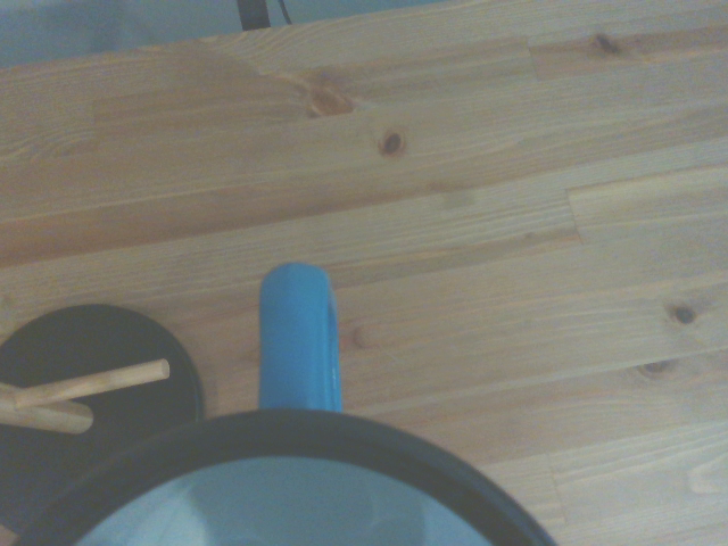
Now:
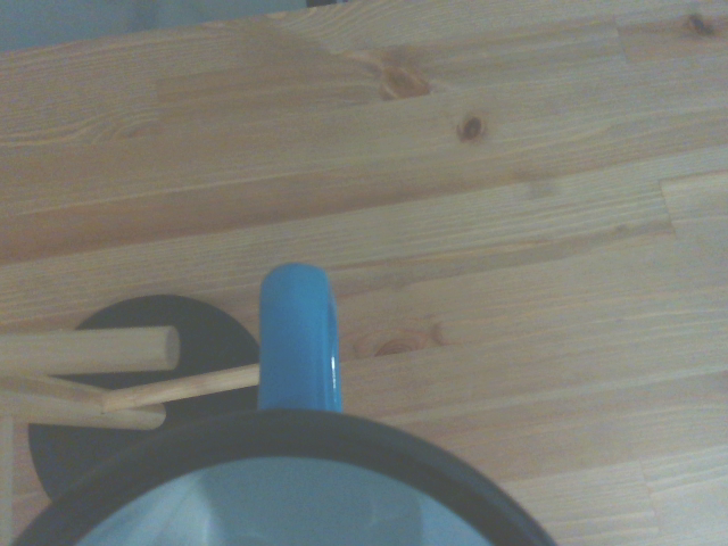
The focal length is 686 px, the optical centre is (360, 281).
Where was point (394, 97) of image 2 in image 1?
[318, 115]
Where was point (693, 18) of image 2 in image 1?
[600, 38]
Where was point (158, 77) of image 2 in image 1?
[94, 99]
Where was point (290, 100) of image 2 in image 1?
[220, 119]
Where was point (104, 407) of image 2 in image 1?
[15, 405]
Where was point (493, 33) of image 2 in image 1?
[412, 55]
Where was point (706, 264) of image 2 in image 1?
[611, 268]
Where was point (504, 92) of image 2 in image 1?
[422, 110]
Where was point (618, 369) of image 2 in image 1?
[527, 367]
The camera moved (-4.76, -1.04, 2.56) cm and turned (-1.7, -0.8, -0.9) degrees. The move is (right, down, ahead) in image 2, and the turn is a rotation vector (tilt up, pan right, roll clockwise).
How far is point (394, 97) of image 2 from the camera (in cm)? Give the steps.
In image 1: (318, 115)
Lens distortion: small
Corrected for the turn = (318, 115) rotated by (1.7, 0.8, 0.9) degrees = (330, 93)
Disparity in x = 330 - 394 = -64 px
Pixels from centre = 330 - 360 = -30 px
Depth = (focal length · move right - pixels from centre · move ahead) / disparity = (686 · (-4.76) - (-30) · 2.56) / (-64) = (-3265.36 - (-76.8)) / (-64) = -3188.56 / (-64) = 49.8 cm
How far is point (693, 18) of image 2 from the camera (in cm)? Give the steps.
In image 1: (600, 38)
Lens distortion: small
Corrected for the turn = (600, 38) rotated by (1.7, 0.8, 0.9) degrees = (618, 17)
Disparity in x = 618 - 693 = -75 px
Pixels from centre = 618 - 360 = 258 px
Depth = (focal length · move right - pixels from centre · move ahead) / disparity = (686 · (-4.76) - 258 · 2.56) / (-75) = (-3265.36 - 660.48) / (-75) = -3925.84 / (-75) = 52.3 cm
